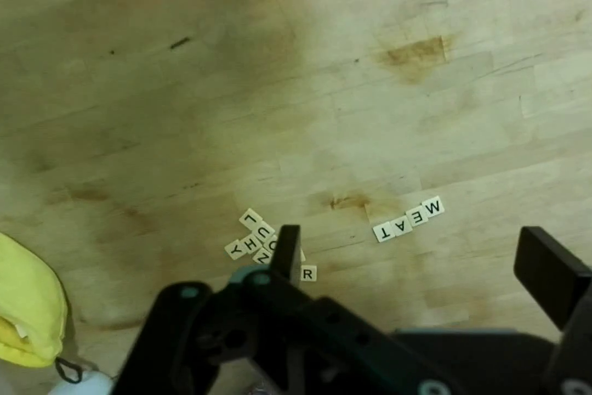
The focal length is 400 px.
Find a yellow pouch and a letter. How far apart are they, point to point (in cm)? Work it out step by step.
Yellow pouch: at (22, 286), depth ~ 44.2 cm
Letter: at (401, 225), depth ~ 41.6 cm
Gap in the image plane ~ 41.8 cm
Depth gap = 44.2 - 41.6 = 2.6 cm
Distance = sqrt(gap in the image plane**2 + depth gap**2) = sqrt(41.8**2 + 2.6**2) = 41.9 cm
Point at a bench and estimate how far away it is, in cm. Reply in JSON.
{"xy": [471, 137], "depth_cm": 38.7}
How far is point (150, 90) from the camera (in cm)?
39.3
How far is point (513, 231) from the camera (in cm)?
41.5
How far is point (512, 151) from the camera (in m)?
0.39
